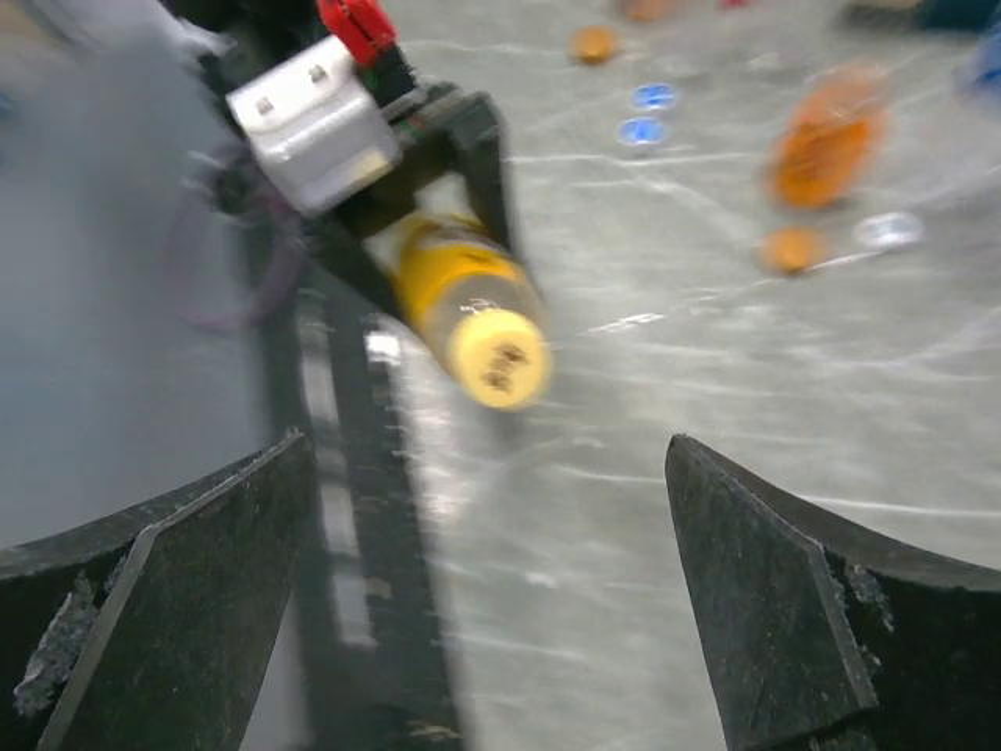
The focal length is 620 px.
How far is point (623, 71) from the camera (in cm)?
57.1
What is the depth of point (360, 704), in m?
0.427
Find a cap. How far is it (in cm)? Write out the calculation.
Location: (498, 352)
Opposite edges: (463, 320), (537, 394)
Apparent span = sqrt((537 - 463)**2 + (394 - 320)**2) = 105 px
Real span ~ 3.4 cm
Distance from the camera = focal length * real span / apparent span = 620 * 3.4 / 105 = 20.1 cm
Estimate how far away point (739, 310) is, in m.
0.482
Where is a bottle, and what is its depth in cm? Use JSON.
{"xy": [832, 136], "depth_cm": 42.9}
